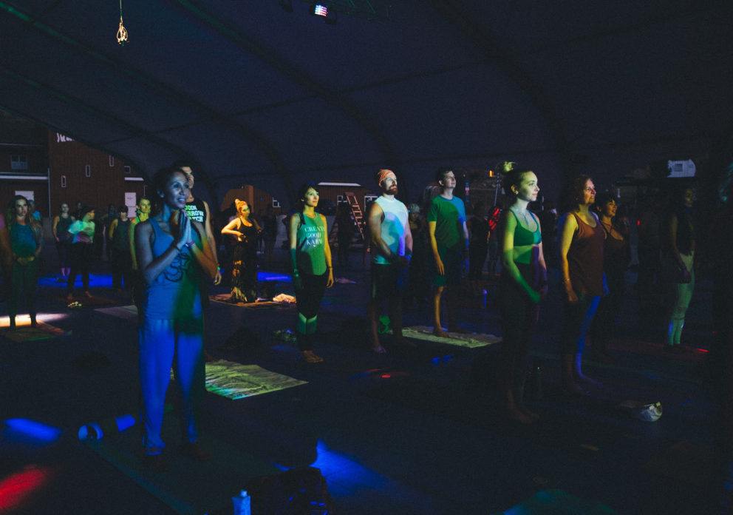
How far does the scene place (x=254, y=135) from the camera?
53.1 feet

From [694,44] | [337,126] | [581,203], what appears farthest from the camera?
[337,126]

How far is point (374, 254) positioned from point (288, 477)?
12.6 ft

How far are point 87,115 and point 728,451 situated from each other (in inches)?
768

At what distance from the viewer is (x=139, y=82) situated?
1434 cm

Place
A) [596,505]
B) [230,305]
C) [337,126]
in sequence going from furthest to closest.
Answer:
[337,126] > [230,305] > [596,505]

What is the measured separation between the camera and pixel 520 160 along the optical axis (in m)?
11.7

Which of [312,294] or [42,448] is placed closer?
[42,448]

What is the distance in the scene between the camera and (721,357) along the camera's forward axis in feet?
9.41

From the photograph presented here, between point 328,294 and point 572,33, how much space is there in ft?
22.2

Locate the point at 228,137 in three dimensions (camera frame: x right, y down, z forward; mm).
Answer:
(-4301, -3747, 16609)

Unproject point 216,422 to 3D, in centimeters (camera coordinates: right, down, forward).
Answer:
(-118, 129, 419)

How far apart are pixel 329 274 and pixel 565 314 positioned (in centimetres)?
247

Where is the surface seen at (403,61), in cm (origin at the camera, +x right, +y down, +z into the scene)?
(73, -388, 1057)

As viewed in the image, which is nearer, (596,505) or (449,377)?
(596,505)

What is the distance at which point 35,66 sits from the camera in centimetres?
1474

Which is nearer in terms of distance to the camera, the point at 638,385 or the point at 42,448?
the point at 42,448

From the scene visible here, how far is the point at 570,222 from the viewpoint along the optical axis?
181 inches

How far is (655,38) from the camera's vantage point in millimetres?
8180

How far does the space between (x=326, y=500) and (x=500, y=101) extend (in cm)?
973

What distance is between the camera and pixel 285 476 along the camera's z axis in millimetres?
2551

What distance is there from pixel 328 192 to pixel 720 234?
35.8 metres

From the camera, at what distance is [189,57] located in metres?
12.6
